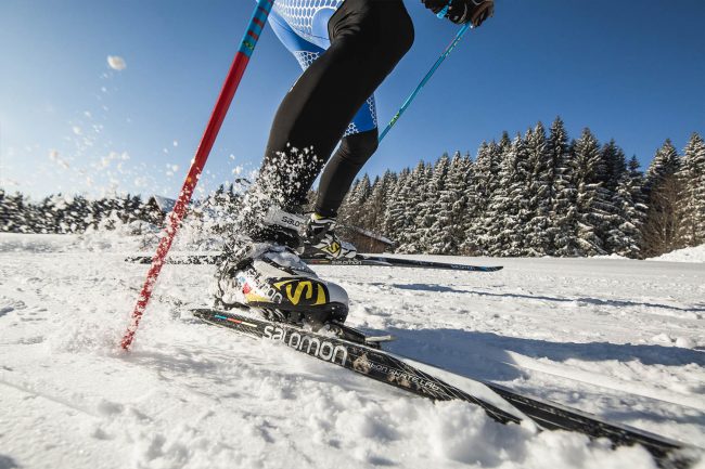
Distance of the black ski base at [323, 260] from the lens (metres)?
1.815 m

